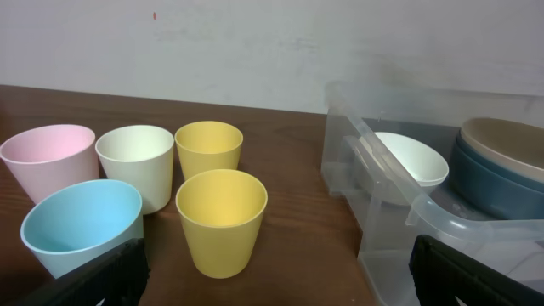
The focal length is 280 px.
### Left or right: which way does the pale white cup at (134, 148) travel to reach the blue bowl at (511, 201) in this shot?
right

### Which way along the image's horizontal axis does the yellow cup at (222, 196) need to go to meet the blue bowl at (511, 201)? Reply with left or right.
right

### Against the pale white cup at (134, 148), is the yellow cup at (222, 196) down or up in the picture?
down

